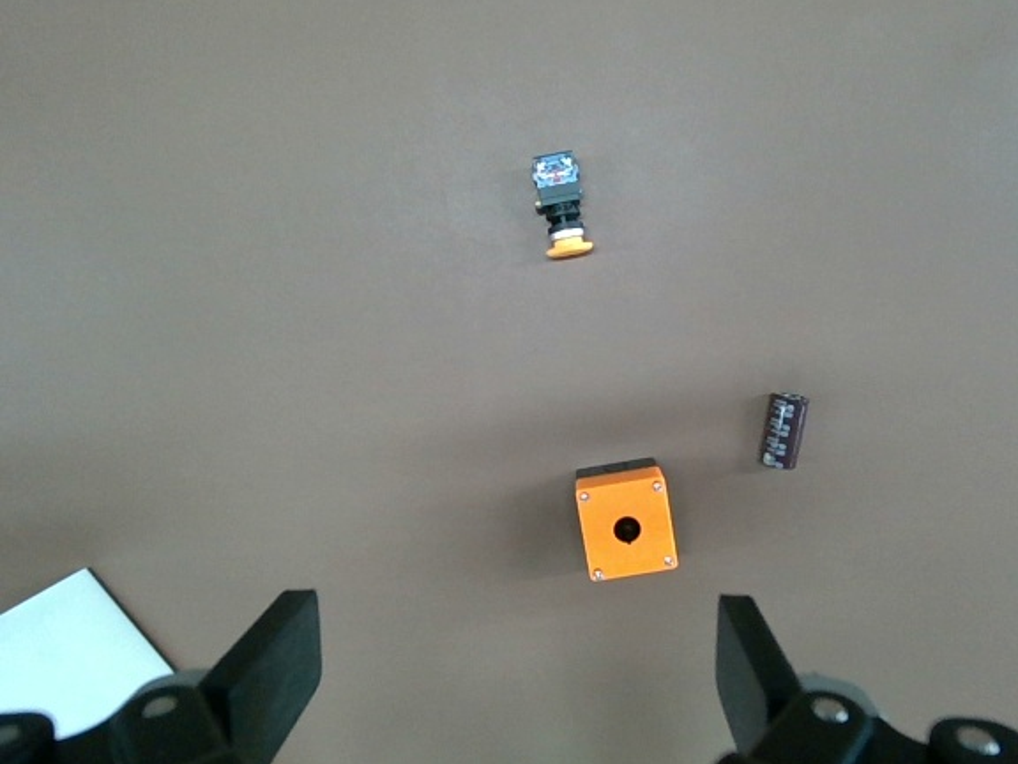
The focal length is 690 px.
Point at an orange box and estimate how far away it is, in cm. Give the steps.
Position in the image: (622, 497)
Endpoints: (582, 526), (669, 512)
Size in pixels = √((669 − 582)² + (526 − 512)²) = 88 px
Actual size ≈ 7.1 cm
Depth = focal length × actual size / size in pixels = 690 × 7.1 / 88 = 55.7 cm
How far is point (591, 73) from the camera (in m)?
0.563
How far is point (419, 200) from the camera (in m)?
0.577
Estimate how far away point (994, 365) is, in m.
0.593
